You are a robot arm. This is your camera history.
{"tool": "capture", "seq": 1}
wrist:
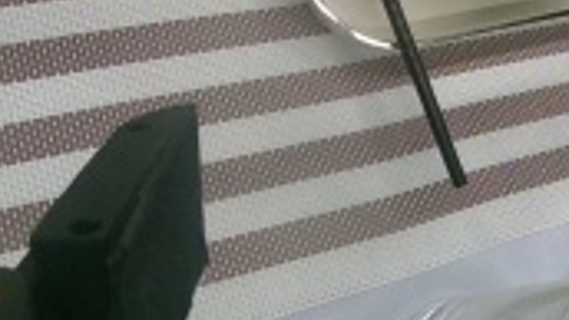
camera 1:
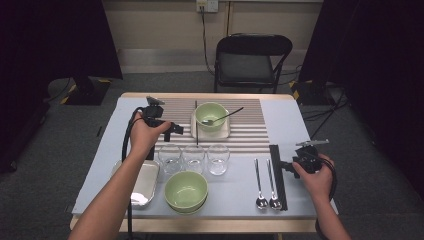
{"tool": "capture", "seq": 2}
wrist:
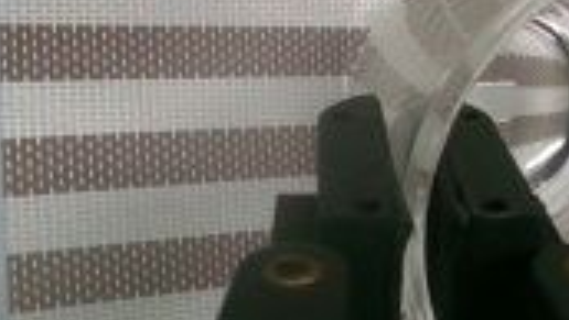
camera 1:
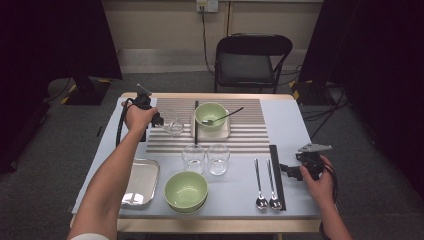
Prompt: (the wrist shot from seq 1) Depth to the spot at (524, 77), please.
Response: The depth of the spot at (524, 77) is 25.6 cm.

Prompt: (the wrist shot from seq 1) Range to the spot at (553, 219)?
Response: Along the camera's viewing axis, the spot at (553, 219) is 24.7 cm out.

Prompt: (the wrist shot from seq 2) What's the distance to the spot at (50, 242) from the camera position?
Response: Along the camera's viewing axis, the spot at (50, 242) is 14.7 cm out.

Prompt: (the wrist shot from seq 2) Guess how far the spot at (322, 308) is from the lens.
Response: The spot at (322, 308) is at a depth of 6.9 cm.

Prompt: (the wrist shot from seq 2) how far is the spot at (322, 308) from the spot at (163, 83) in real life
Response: The actual distance between the spot at (163, 83) and the spot at (322, 308) is close to 9.5 cm.

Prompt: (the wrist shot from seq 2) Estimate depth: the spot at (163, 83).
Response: Relative to the camera, the spot at (163, 83) sits at a depth of 15.4 cm.

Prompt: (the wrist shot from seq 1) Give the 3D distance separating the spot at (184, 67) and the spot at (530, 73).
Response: From the spot at (184, 67) to the spot at (530, 73) it is 12.7 cm.

